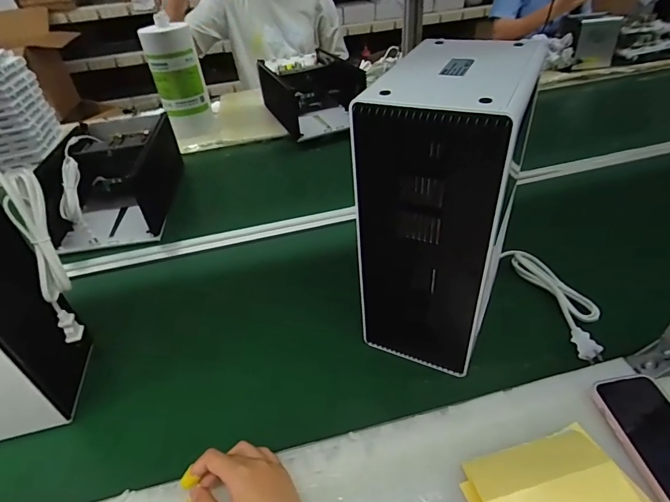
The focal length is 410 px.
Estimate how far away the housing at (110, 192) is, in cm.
88.4
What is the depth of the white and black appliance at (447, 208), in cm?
49.2
